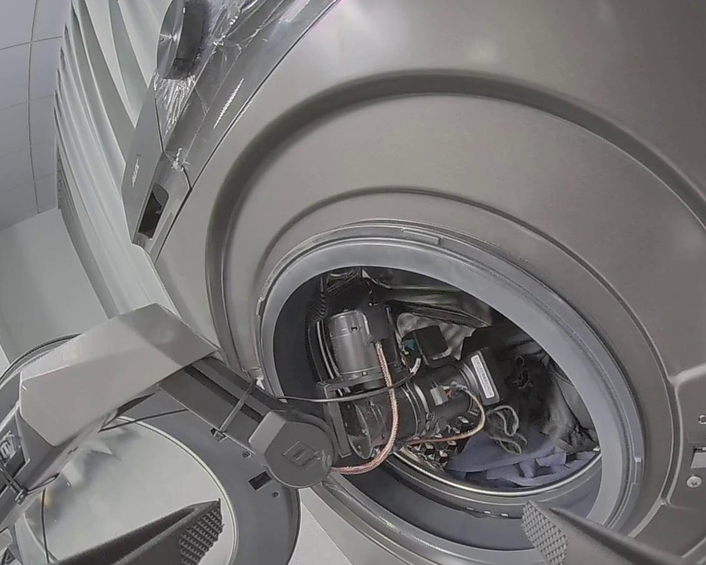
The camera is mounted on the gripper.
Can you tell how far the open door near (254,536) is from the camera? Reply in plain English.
316 mm.
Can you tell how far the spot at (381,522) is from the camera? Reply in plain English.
307 mm.
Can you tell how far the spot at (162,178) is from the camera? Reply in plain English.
267 mm.
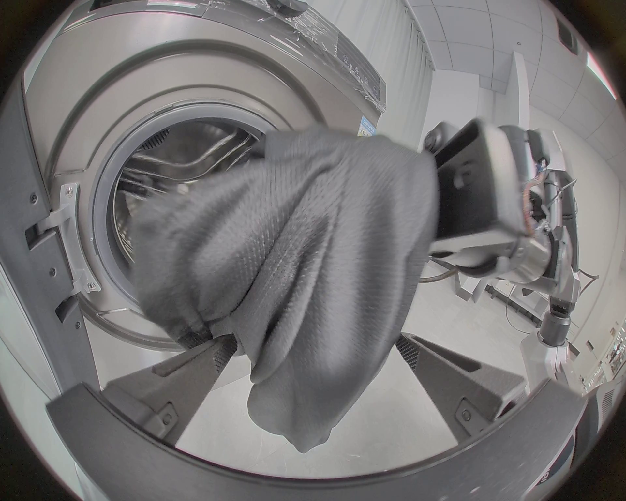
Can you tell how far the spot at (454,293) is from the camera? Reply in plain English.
1315 mm.
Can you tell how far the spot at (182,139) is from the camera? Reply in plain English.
299 mm.
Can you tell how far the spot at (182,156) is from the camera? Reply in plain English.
317 mm.
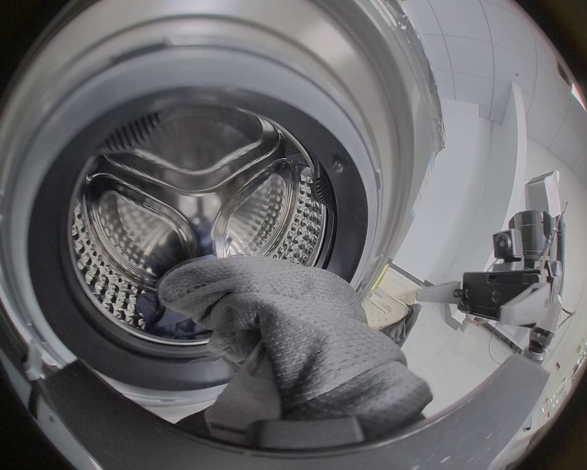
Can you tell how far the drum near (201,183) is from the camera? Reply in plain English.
285 mm.
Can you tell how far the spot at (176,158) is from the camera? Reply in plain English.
243 mm.
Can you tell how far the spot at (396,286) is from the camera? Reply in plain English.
724 mm.
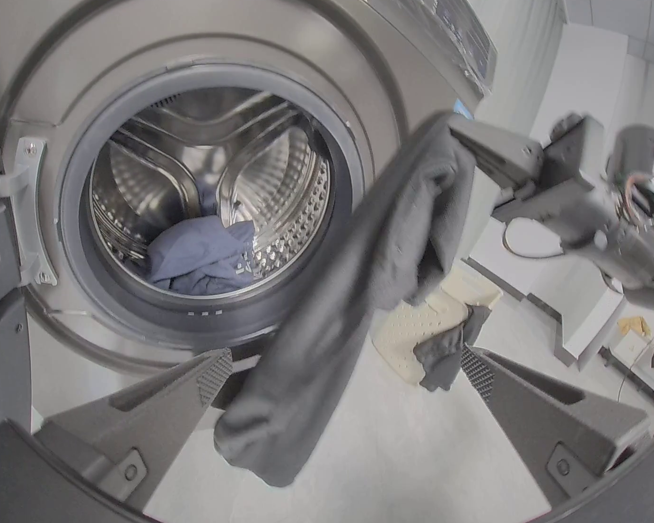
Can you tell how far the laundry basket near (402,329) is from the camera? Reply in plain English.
693 mm.
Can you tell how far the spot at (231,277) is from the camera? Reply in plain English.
380 mm.
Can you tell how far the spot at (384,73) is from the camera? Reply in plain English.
194 mm.
